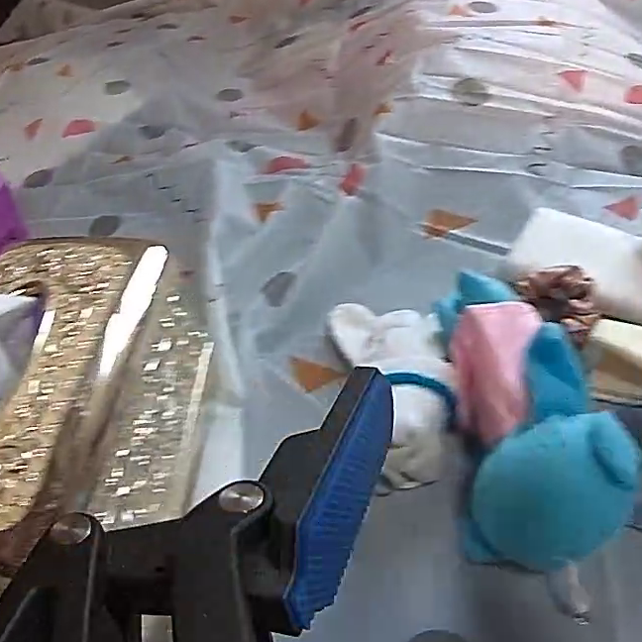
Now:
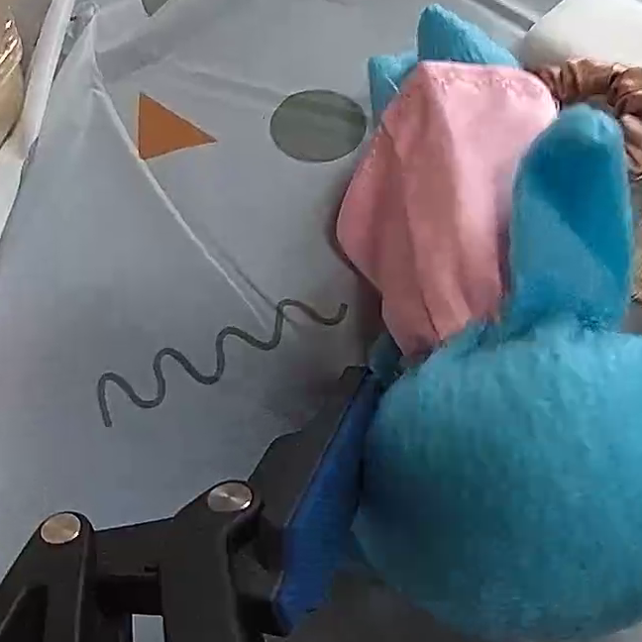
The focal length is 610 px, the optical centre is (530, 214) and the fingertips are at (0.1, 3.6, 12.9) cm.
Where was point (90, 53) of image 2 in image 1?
[250, 339]
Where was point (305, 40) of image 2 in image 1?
[377, 300]
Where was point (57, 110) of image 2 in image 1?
[245, 377]
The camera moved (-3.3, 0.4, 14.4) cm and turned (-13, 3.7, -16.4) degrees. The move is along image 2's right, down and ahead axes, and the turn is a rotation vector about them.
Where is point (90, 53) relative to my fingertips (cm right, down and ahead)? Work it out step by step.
Match in image 1: (250, 339)
Lens distortion: too large to triangulate
Estimated depth: about 16.3 cm
Right of the camera: about -15.0 cm
Down from the camera: about -5.5 cm
Offset = (right, down, depth) - fingertips = (-15.0, -5.5, 16.3) - (0.1, 3.6, 12.9) = (-15.1, -9.1, 3.4) cm
Between the fingers? no
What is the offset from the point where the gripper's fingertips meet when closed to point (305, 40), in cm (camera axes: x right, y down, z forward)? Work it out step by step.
Match in image 1: (377, 300)
Lens distortion: too large to triangulate
Estimated depth: about 20.0 cm
Right of the camera: about -8.0 cm
Down from the camera: about -6.2 cm
Offset = (right, down, depth) - fingertips = (-8.0, -6.2, 20.0) - (0.1, 3.6, 12.9) = (-8.1, -9.8, 7.1) cm
Between the fingers? no
